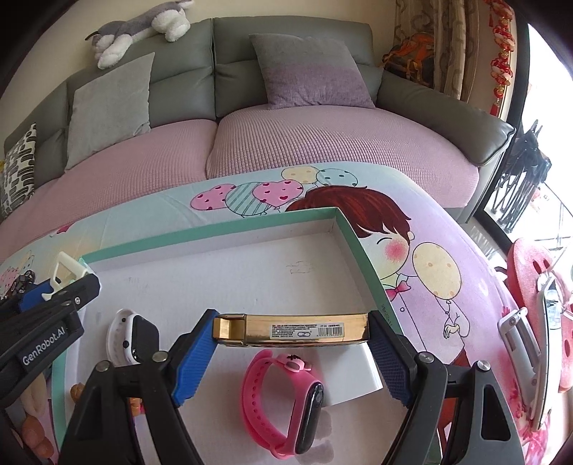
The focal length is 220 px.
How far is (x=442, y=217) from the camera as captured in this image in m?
0.241

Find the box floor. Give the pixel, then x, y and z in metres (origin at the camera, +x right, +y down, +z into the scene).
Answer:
(214, 282), at (-0.066, 0.026, 0.183)

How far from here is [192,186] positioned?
295 millimetres

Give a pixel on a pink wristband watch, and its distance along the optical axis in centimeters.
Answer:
(282, 397), 12.3 centimeters

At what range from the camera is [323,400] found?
10.3 centimetres

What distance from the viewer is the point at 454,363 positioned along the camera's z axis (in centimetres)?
12.4

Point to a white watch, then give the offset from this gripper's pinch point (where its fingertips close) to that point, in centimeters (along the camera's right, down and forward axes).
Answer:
[125,338], offset (-11.5, 2.3, -1.8)

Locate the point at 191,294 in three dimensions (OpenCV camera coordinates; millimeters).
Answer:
(-86, 37, 174)

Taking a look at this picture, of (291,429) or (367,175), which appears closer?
(291,429)

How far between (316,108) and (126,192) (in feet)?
1.907

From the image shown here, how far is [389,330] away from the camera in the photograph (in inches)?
3.58

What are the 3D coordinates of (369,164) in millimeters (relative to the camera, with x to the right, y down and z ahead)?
(135, -152, 339)

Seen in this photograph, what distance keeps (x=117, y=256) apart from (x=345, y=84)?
831mm

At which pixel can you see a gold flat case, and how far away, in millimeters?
[290, 328], 104 millimeters

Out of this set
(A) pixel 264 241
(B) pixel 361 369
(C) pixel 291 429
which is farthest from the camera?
(A) pixel 264 241

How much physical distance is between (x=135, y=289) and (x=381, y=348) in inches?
8.32

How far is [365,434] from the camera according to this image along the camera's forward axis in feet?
0.338

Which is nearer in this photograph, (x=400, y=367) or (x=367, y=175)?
(x=400, y=367)

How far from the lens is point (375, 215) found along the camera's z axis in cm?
23.6

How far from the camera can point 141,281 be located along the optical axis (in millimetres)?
181

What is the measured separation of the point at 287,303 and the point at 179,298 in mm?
94

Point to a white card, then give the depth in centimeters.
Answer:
(358, 375), 11.1 centimeters

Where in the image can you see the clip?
(66, 268)
